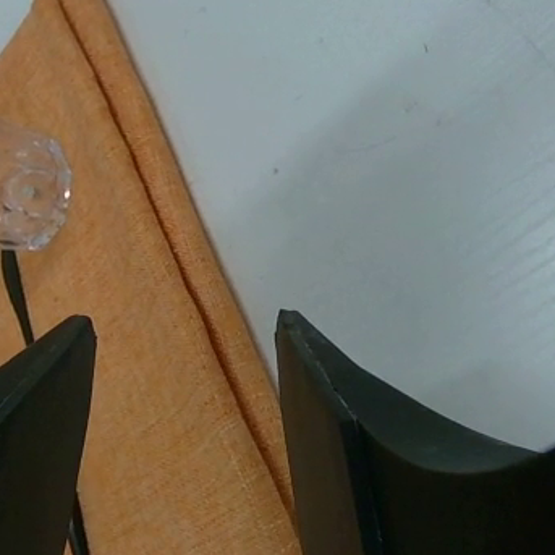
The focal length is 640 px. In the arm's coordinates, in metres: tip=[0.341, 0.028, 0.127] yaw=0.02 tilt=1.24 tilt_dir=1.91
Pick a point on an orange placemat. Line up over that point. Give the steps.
Orange placemat: at (183, 486)
Going straight down, the gripper lands at: (392, 349)
Offset right in the image: about -0.085 m
Offset up in the image: about -0.049 m
Image right, in the arm's axes = (cos(yaw), sin(yaw)) = (cos(0.02), sin(0.02)) = (1.000, 0.020)
Image up, in the arm's axes = (-sin(yaw), cos(yaw)) = (-0.020, 1.000)
Move = offset right * image right + offset up * image up = -0.085 * (1.000, 0.020) + (-0.049) * (-0.020, 1.000) = (-0.084, -0.051) m
New position = tip + move = (0.341, 0.028) + (-0.084, -0.051) = (0.257, -0.023) m
Length of the move = sqrt((-0.084)^2 + (-0.051)^2) = 0.098 m
Lined up already (within 0.02 m)? 0.098 >= 0.02, so no
